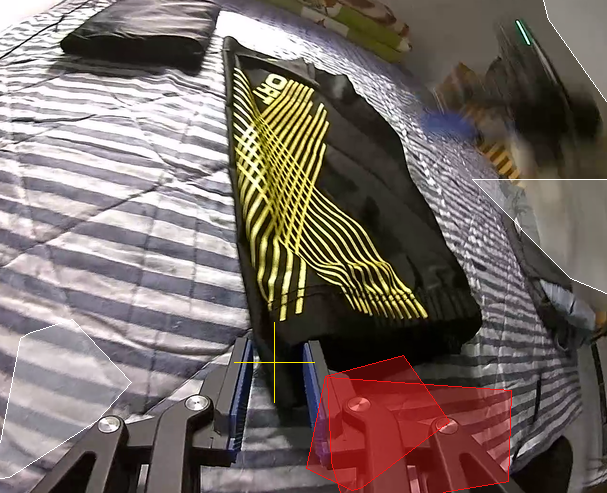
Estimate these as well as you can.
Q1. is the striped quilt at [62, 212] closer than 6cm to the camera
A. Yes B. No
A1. B

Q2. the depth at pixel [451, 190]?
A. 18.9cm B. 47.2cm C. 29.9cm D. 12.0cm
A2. B

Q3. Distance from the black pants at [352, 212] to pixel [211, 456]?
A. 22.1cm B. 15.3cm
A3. A

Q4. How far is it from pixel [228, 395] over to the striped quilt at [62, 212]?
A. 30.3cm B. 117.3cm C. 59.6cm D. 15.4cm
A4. D

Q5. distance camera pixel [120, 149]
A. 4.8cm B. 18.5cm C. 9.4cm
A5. B

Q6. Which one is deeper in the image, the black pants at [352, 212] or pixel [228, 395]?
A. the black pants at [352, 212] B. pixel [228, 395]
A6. A

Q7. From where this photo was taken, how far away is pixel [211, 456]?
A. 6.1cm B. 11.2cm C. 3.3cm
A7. A

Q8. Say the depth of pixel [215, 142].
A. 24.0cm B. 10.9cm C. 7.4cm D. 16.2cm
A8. A

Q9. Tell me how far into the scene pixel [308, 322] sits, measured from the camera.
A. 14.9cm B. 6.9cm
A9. A

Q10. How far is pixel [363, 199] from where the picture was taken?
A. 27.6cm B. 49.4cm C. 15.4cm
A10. A

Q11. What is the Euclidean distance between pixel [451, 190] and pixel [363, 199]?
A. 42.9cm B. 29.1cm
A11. B

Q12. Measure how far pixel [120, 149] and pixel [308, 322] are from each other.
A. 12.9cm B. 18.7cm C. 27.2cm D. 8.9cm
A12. B

